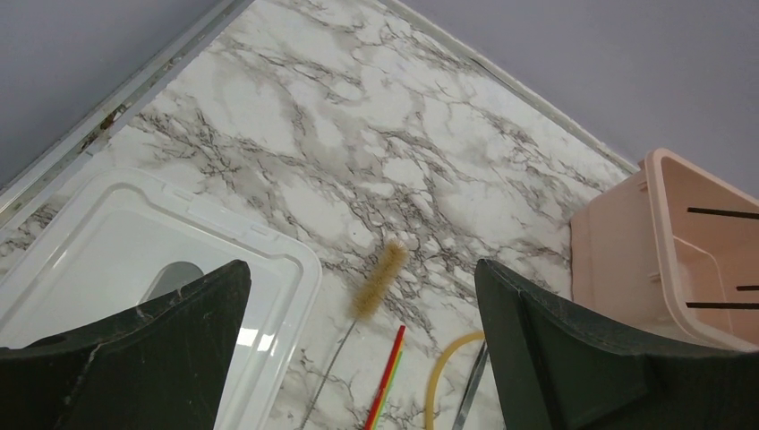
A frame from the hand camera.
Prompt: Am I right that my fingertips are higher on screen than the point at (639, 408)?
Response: yes

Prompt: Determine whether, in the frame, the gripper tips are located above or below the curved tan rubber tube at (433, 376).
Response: above

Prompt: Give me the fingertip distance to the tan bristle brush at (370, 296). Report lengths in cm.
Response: 22.8

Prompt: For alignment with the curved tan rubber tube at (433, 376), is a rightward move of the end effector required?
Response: yes

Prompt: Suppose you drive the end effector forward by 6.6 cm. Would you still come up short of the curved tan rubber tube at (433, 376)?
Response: no

